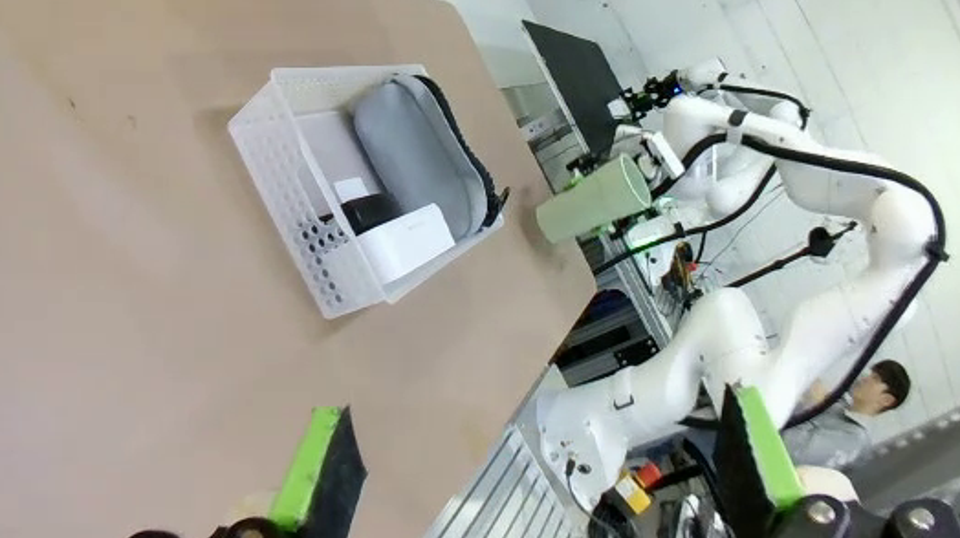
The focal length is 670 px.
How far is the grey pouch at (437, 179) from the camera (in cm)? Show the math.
Real size ≈ 18.4 cm
Endpoints: (380, 86), (472, 234)
Apparent size = √((472 - 380)² + (234 - 86)²) = 174 px
Depth = focal length · real size / apparent size = 670 · 18.4 / 174 = 70.9 cm
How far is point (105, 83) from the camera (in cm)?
44.4
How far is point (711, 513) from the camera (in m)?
1.27
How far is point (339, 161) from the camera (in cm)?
67.5
